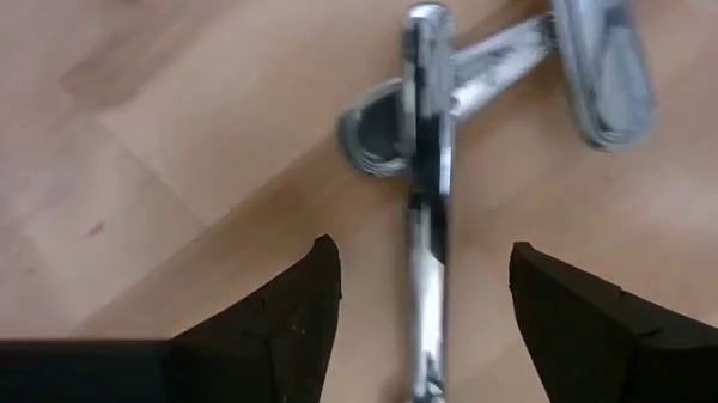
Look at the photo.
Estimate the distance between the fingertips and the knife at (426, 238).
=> 0.013 meters
